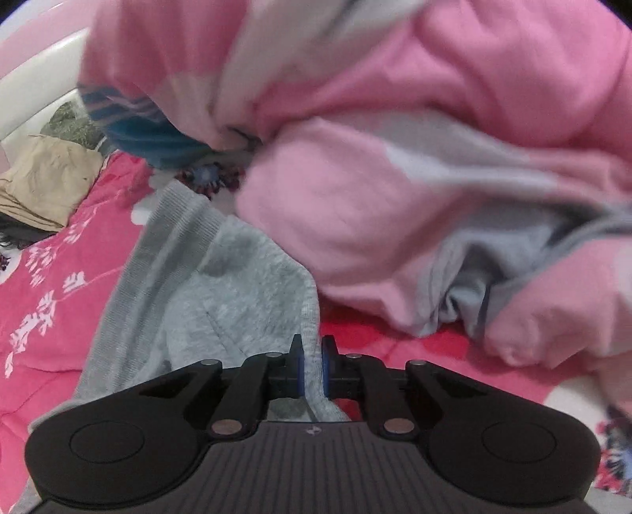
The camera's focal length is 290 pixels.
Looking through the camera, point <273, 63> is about 167 millimeters away.
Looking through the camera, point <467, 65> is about 120 millimeters away.
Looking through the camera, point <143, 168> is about 441 millimeters away.
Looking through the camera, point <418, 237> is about 162 millimeters away.
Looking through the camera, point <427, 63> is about 129 millimeters away.
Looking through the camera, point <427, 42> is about 123 millimeters away.
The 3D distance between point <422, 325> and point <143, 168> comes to 499 millimeters.
